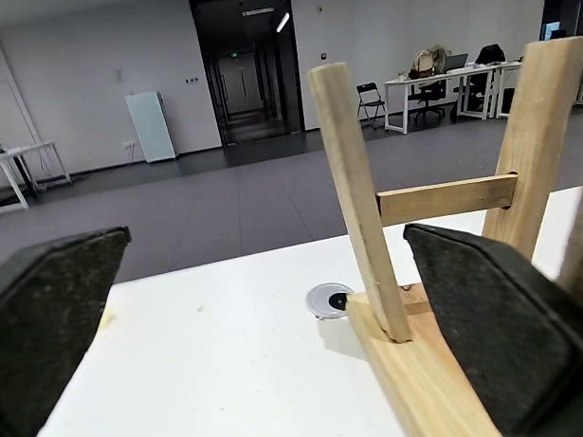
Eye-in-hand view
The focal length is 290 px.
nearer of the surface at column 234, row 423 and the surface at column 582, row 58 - The surface at column 582, row 58
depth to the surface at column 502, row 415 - 6 cm
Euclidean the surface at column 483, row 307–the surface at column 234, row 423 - 24 cm
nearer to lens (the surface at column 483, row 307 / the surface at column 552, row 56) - The surface at column 483, row 307
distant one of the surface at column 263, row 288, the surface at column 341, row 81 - The surface at column 263, row 288
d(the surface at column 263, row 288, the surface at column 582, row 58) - 36 cm
